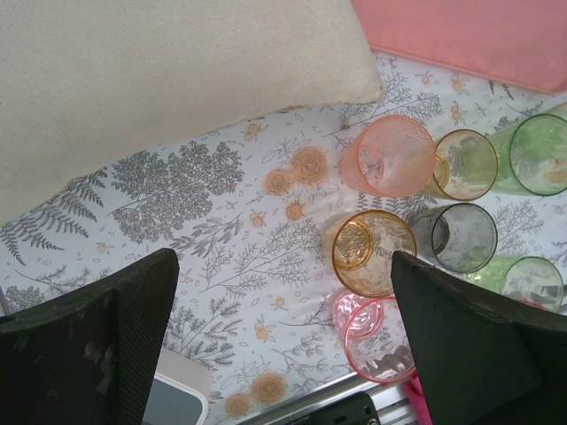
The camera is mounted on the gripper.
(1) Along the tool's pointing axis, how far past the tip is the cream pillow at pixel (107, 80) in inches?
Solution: 6.2 inches
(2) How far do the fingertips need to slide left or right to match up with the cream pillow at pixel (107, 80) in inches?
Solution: 5.2 inches to the left
